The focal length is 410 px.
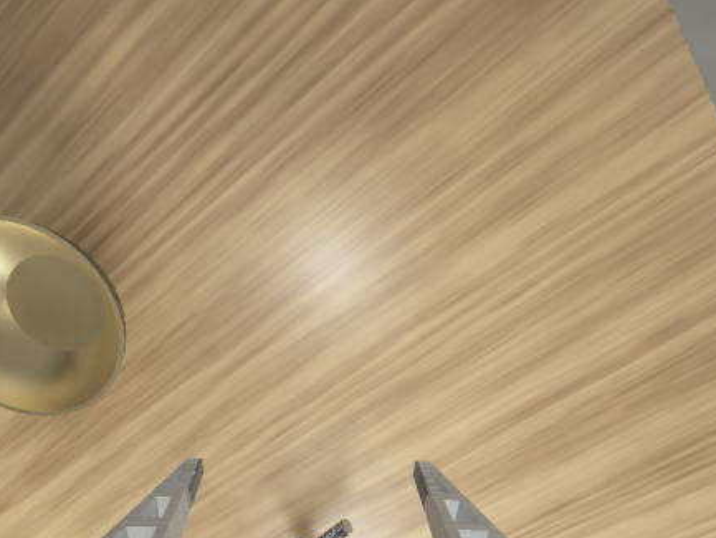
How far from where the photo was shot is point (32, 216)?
0.781 feet

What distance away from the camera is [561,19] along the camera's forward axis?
236 mm

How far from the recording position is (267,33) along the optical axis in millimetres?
227

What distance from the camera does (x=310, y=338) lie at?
269 millimetres

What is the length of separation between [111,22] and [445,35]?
0.579ft

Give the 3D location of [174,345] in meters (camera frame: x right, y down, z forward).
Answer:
(-0.129, 0.054, 0.264)

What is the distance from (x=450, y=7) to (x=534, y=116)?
0.072 meters

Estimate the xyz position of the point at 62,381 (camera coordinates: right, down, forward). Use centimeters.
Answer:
(-20.2, 7.7, 24.6)

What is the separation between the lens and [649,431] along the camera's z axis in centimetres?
30.1

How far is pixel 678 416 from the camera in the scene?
0.299m

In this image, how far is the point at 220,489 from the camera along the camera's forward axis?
0.295 meters

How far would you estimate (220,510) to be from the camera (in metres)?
0.300

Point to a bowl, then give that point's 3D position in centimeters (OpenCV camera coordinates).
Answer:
(19, 313), at (-23.1, 3.1, 24.7)

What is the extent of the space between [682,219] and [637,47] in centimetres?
9.9
